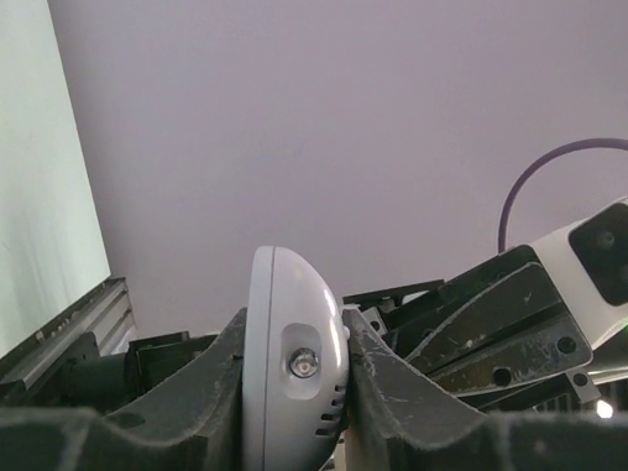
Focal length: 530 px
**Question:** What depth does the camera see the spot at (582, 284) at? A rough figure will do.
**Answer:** 25 cm

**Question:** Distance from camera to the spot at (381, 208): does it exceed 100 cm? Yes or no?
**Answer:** no

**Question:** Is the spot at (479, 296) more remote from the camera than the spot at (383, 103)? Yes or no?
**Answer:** no

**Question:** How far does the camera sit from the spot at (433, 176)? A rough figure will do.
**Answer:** 82 cm

